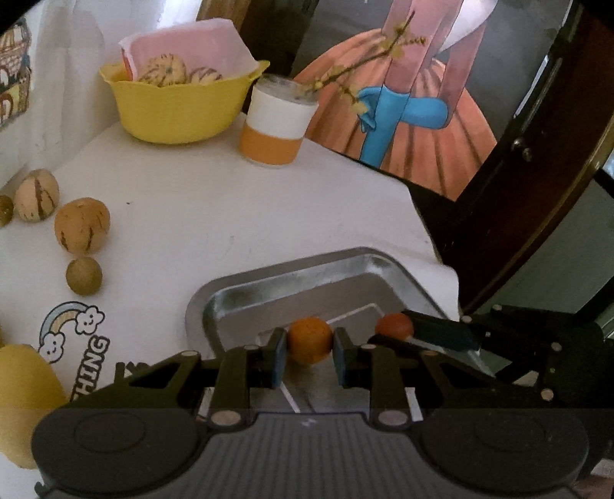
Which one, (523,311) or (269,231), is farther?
(269,231)

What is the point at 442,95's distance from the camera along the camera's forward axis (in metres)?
0.558

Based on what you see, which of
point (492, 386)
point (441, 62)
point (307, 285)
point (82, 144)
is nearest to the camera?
point (492, 386)

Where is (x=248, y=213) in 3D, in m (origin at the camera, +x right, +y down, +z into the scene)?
(-0.058, -0.052, 0.269)

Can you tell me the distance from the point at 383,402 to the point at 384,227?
0.297m

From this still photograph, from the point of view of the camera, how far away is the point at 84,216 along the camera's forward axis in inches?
5.90

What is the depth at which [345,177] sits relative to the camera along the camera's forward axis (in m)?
0.397

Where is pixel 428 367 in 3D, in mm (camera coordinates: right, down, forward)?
(40, 34, 85)

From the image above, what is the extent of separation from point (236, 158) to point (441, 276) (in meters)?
0.284

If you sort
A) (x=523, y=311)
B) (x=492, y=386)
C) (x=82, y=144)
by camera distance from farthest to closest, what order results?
(x=82, y=144) → (x=523, y=311) → (x=492, y=386)

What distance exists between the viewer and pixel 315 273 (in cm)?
23.2

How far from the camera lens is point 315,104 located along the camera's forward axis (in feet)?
0.976

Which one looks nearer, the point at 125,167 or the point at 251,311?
the point at 251,311

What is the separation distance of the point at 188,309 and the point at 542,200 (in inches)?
33.80

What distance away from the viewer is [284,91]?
28.1 cm

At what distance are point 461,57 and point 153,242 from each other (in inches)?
29.36

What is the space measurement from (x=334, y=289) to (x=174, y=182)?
0.193 m

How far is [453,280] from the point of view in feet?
0.982

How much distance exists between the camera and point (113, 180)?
23.1 cm

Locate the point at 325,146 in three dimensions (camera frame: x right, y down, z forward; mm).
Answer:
(41, -308, 682)

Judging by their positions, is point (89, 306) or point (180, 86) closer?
point (89, 306)

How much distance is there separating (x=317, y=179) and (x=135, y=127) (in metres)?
0.243

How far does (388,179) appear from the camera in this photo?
46.0 cm
